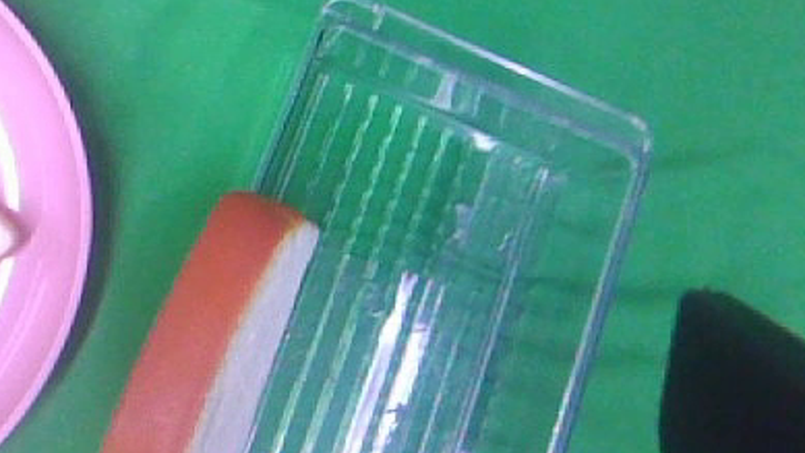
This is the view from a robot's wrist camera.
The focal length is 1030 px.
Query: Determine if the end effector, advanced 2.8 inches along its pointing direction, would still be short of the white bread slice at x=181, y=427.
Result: Yes.
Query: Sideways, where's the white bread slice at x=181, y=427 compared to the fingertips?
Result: Left: 24 millimetres.
